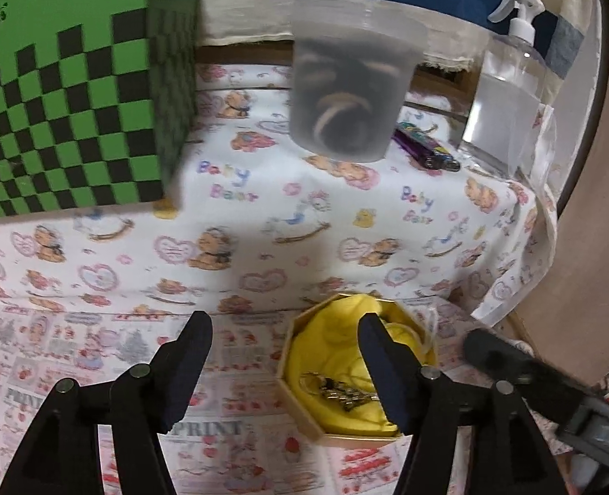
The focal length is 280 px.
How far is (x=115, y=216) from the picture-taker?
0.466ft

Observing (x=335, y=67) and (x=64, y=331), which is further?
(x=64, y=331)

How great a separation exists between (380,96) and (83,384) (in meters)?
0.312

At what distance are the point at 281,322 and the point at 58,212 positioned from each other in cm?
20.2

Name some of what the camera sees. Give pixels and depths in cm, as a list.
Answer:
- jewelry [336, 392]: 18.1 cm
- cloth [221, 428]: 16.3 cm

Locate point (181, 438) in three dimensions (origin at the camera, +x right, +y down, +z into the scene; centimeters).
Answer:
(-8.5, 13.9, 15.0)

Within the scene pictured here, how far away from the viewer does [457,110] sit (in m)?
0.262

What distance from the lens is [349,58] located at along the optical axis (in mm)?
131

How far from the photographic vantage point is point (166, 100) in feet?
0.356

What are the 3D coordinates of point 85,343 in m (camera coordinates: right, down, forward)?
(-0.195, 0.089, 0.180)

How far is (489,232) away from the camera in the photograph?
0.782 ft

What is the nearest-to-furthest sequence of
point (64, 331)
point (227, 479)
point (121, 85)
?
point (121, 85)
point (227, 479)
point (64, 331)

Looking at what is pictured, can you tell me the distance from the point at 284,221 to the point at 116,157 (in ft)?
0.359

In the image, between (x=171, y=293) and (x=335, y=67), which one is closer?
(x=335, y=67)

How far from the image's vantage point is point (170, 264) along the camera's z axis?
178 millimetres

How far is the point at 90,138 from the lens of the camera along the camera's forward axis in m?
0.088

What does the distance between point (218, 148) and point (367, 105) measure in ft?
0.324

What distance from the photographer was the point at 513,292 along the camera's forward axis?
1.028 feet
